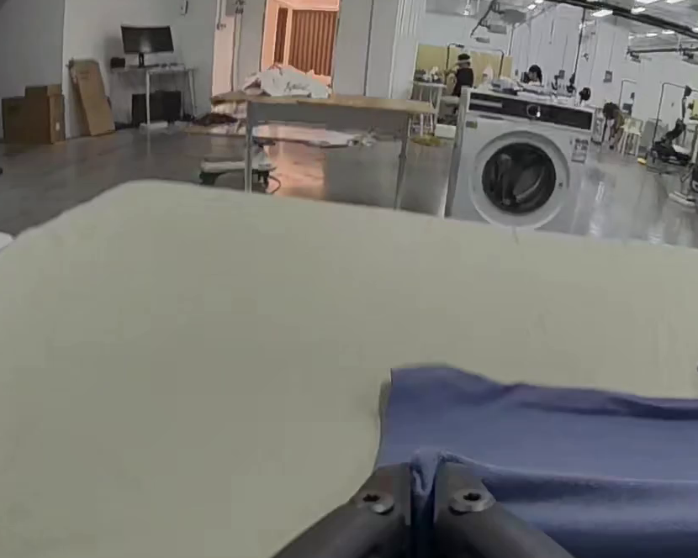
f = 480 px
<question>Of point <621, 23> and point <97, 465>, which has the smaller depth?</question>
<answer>point <97, 465></answer>
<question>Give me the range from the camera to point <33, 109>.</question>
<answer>4.30 meters</answer>
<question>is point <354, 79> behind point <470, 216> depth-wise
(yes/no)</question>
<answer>yes</answer>
